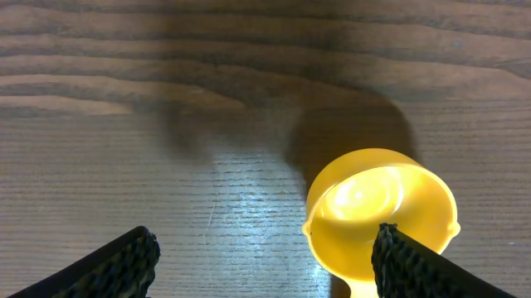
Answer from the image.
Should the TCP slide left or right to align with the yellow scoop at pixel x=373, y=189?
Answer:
I'd say right.
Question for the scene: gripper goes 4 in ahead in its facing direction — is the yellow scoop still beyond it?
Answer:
no
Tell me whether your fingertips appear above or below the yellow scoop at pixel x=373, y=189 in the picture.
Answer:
In the picture, the fingertips are below the yellow scoop at pixel x=373, y=189.
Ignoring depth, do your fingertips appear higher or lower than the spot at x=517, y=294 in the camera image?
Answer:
The fingertips are higher in the camera image.
